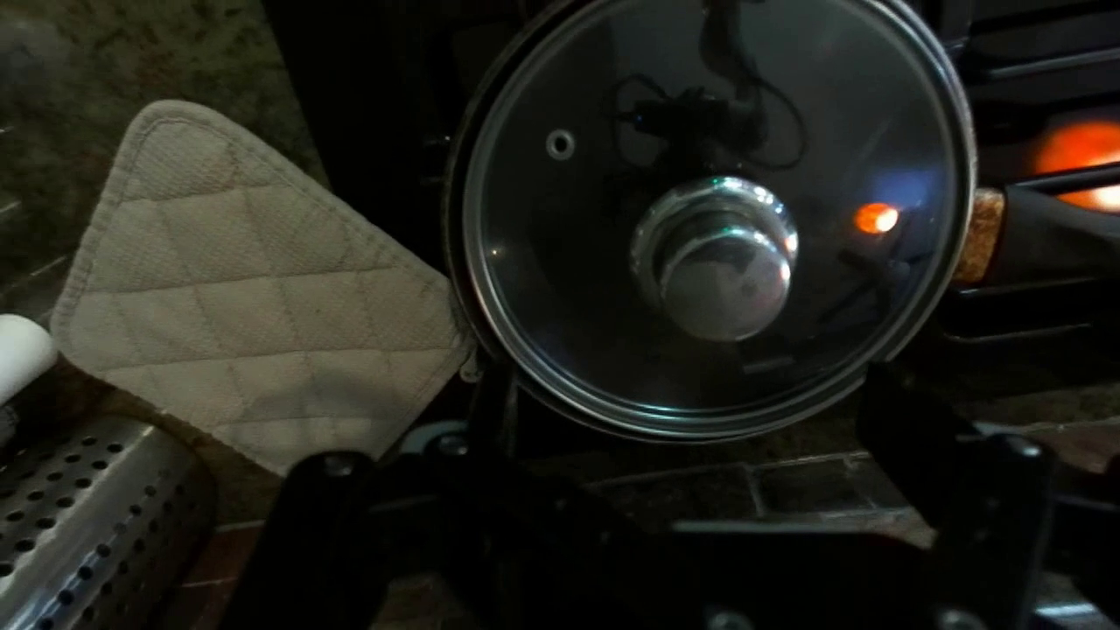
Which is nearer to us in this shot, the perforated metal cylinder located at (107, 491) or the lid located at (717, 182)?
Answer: the lid
